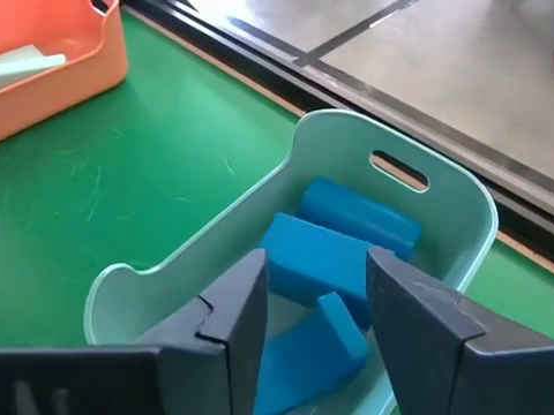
What left-right and up-down translation of the end effector aligns it with the mint block seen at 10,67, leaving depth alone? Measure in millimetres.
Answer: Left: 209 millimeters / up: 54 millimeters.
Going 250 millimeters along the direction the fingers point: short of the mint block seen at 10,67 still?
Answer: No.
Euclidean distance, fingertips → the orange bin seen at 62,80? Measure in millimetres.
Answer: 239 millimeters.
